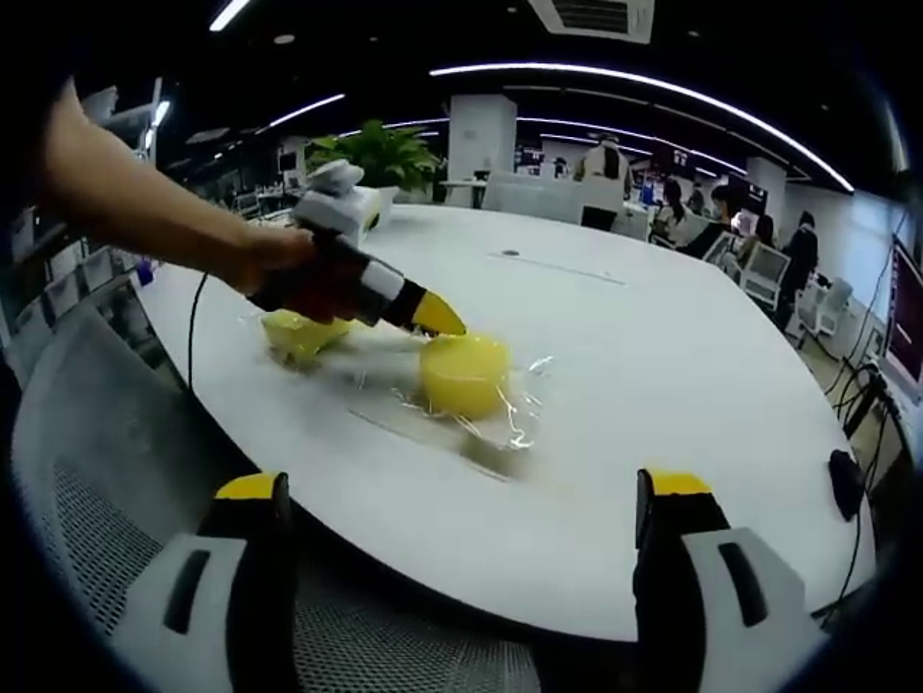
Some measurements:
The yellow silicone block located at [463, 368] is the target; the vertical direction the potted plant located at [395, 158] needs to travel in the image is down.
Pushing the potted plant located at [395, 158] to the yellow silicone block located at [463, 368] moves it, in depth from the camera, closer
